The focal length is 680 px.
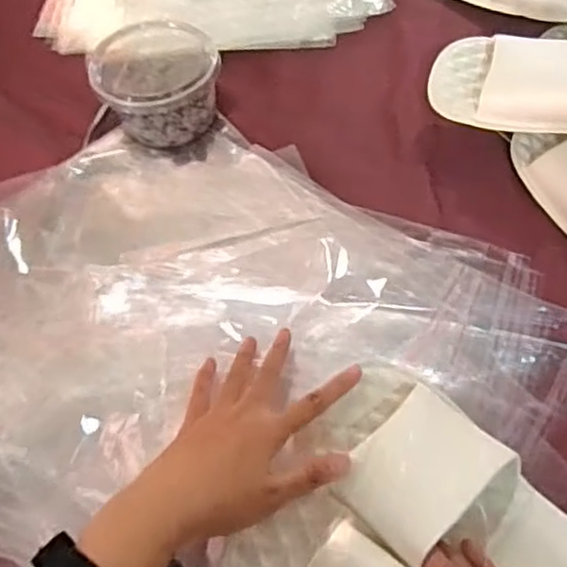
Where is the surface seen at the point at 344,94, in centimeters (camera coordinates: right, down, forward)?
(6.5, -19.9, 70.2)

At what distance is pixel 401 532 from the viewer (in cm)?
45.3

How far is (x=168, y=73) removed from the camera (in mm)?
672

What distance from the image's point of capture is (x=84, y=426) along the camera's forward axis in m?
0.549

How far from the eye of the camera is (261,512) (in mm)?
469

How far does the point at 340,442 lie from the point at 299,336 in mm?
93

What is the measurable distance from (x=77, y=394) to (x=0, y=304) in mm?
117

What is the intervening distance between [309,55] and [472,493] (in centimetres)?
48.7

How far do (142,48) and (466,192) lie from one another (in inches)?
12.99

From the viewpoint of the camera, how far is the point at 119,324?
59.3 cm

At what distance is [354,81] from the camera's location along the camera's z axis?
27.81 inches

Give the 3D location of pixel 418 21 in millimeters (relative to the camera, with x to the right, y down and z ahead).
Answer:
(156, -307, 751)

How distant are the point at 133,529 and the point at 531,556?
25.6 centimetres

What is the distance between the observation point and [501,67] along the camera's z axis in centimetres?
59.4

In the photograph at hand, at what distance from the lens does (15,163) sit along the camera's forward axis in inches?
27.35

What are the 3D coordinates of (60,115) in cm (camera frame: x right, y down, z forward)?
(-21.2, -16.9, 71.1)

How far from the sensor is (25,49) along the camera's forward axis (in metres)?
0.760

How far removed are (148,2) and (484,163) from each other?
1.361ft

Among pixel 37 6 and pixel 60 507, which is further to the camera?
pixel 37 6
